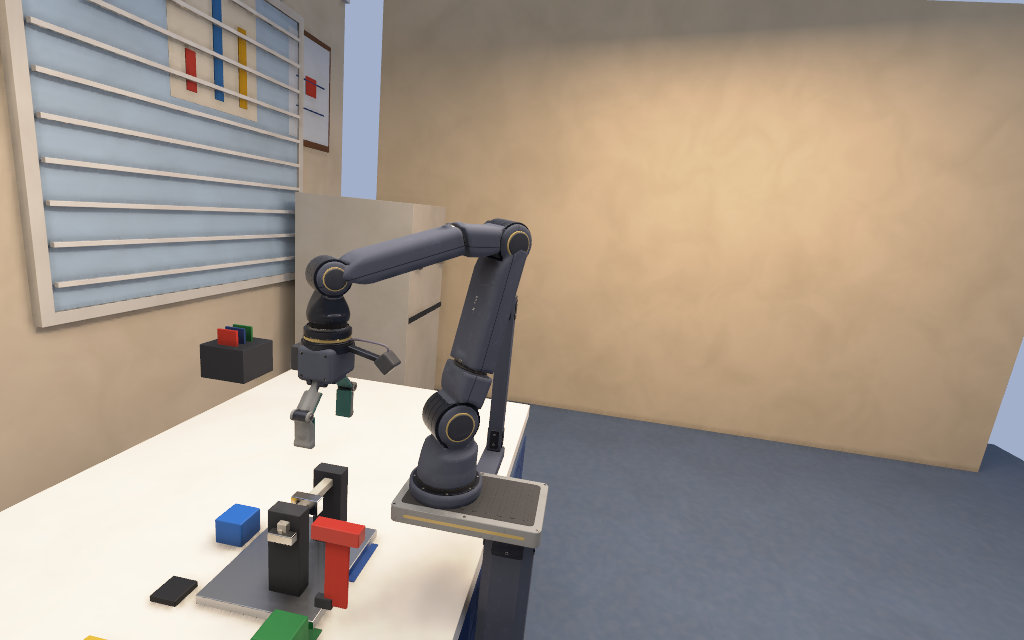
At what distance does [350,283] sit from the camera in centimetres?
64.6

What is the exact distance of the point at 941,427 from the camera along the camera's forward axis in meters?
3.466

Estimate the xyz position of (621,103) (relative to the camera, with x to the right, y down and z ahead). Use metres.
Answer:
(0.773, -1.528, 3.379)

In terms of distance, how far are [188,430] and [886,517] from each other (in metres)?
3.504

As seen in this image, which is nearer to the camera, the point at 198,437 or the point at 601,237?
the point at 198,437

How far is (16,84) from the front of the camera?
1638mm

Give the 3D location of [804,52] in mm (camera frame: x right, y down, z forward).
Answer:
(1922, -1758, 3145)

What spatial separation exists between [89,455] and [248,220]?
56.53 inches

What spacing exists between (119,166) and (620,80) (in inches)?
115.85

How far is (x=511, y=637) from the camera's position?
0.867 m

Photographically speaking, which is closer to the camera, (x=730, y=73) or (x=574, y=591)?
(x=574, y=591)

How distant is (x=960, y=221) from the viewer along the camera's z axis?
319.4cm

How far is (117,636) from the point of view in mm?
758

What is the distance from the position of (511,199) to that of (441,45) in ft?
3.970

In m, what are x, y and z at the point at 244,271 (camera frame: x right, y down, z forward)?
(-1.609, -0.292, 2.879)

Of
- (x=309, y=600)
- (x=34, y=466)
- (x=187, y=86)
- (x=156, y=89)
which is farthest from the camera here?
(x=187, y=86)

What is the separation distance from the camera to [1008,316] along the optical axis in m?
3.259

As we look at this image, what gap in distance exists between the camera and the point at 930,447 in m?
3.505

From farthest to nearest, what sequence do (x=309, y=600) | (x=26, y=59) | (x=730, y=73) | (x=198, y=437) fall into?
(x=730, y=73) → (x=26, y=59) → (x=198, y=437) → (x=309, y=600)

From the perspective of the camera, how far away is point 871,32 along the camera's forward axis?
3.067m

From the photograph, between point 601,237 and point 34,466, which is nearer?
point 34,466

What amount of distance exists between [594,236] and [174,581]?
318.4 cm

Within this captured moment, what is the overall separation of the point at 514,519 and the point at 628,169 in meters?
3.122
